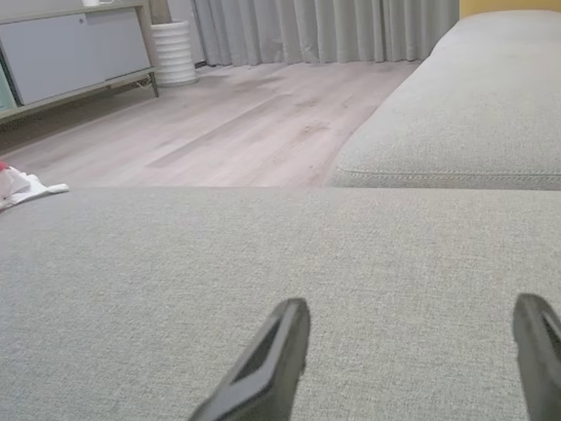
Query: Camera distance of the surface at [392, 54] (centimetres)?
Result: 376.6 centimetres
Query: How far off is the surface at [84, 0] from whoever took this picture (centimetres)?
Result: 306.7 centimetres
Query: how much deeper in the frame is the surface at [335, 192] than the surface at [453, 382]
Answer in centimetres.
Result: 26.3 centimetres
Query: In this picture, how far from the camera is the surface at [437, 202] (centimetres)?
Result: 41.3 centimetres
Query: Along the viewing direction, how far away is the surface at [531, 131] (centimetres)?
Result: 62.2 centimetres
